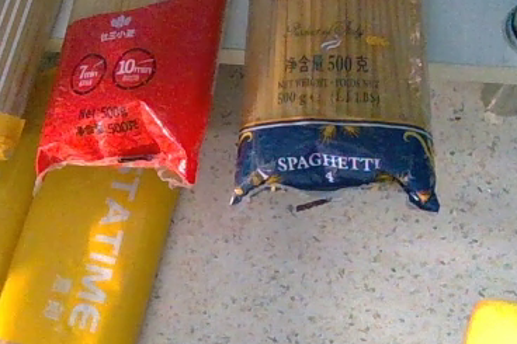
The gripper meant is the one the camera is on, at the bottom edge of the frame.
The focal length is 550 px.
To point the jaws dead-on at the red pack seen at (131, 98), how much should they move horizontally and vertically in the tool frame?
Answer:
0.024 m to the left, 0.024 m down
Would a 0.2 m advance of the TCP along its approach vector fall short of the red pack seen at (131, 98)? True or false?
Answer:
False
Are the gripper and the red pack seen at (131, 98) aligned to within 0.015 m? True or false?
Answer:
False
